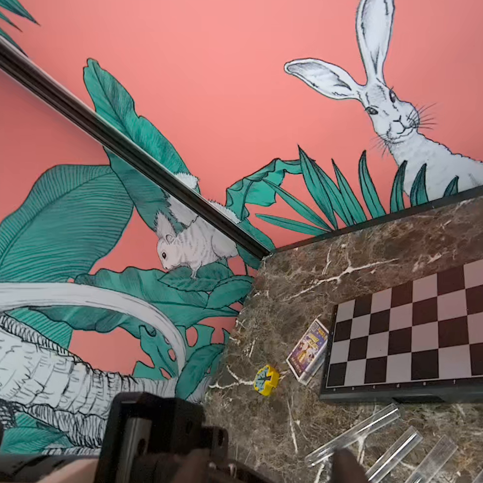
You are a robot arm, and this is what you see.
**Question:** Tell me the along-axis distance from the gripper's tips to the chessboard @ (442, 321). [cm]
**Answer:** Approximately 25.2 centimetres.

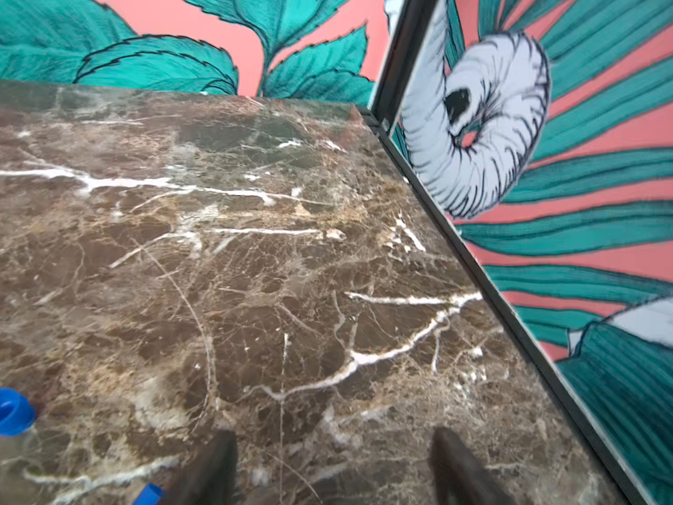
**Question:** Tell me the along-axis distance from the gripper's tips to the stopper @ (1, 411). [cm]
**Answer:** Approximately 2.8 centimetres.

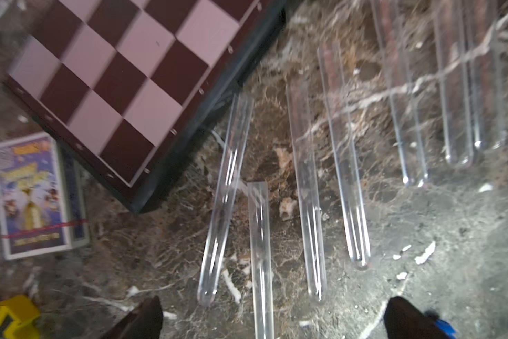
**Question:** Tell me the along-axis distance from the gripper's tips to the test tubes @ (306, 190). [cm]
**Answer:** Approximately 8.9 centimetres.

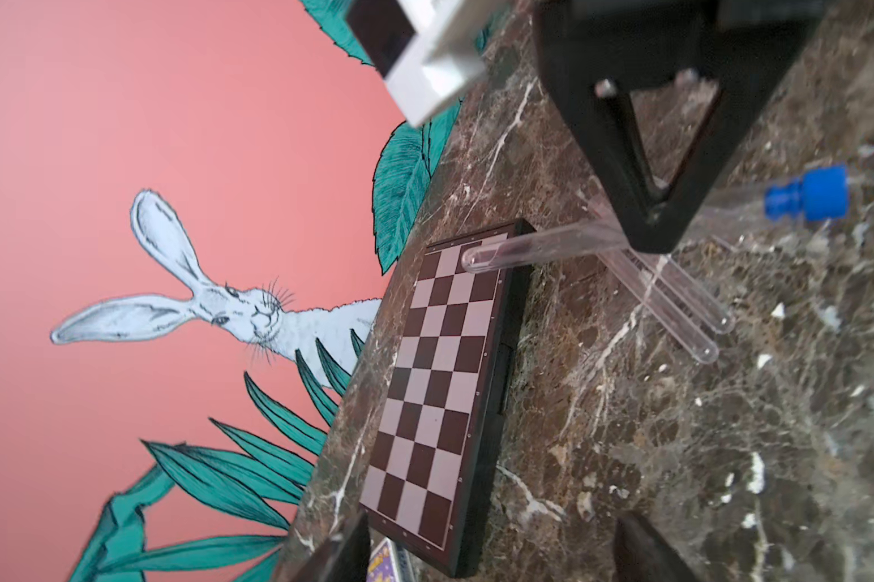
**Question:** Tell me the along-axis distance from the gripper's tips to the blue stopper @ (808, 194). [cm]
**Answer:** Approximately 6.1 centimetres.

